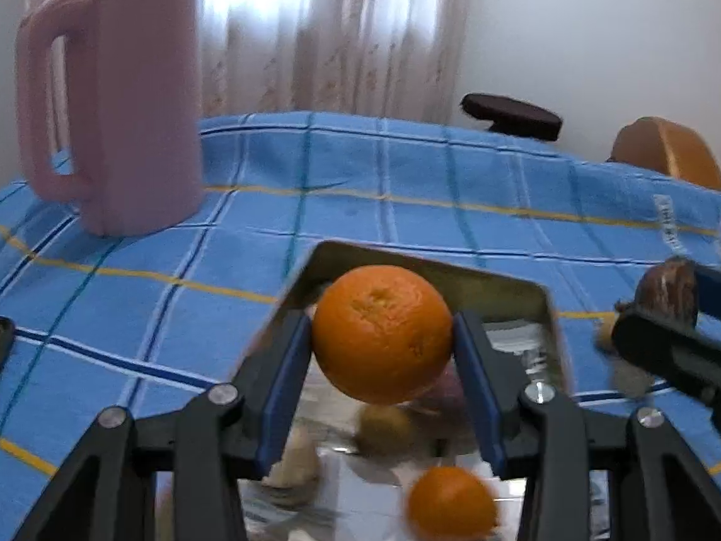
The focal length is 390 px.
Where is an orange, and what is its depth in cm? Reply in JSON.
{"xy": [380, 325], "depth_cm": 10.7}
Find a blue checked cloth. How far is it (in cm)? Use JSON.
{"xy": [138, 325], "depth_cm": 19.8}
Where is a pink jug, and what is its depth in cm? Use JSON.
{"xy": [135, 180], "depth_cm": 26.8}
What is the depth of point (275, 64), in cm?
114.3
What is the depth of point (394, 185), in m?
0.396
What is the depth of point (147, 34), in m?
0.227
